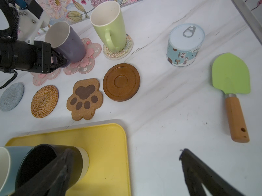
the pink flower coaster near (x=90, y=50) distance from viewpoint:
38 cm
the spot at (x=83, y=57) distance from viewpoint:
38 cm
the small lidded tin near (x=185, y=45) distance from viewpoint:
24 cm
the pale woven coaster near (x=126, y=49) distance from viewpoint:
34 cm
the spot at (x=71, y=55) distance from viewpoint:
33 cm
